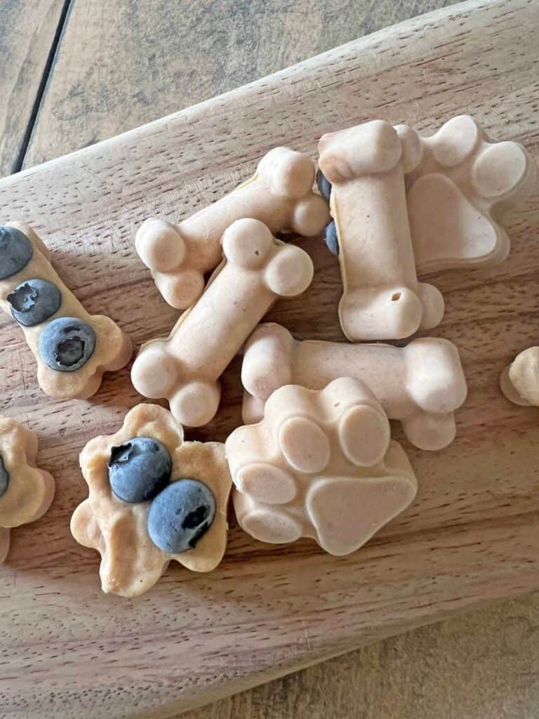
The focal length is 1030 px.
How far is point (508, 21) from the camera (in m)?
0.237
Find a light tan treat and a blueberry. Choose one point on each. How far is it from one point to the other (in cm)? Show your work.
Light tan treat: pixel (380, 366), depth ≈ 21.6 cm
Blueberry: pixel (180, 515), depth ≈ 21.3 cm
Difference across the image ≈ 5.2 cm
Depth difference = 21.6 − 21.3 = 0.3 cm
Distance = √(difference across the image² + depth difference²) = √(5.2² + 0.3²) = 5.2 cm
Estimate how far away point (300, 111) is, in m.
0.241
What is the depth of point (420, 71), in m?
0.239
